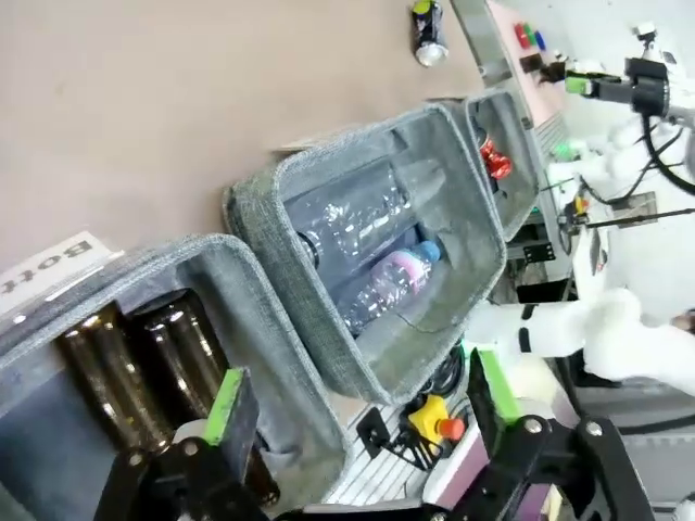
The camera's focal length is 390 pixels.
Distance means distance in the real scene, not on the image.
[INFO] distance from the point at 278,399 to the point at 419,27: 62 cm
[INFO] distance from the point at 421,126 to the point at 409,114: 7 cm
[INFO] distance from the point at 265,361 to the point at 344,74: 36 cm
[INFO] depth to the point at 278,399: 31 cm
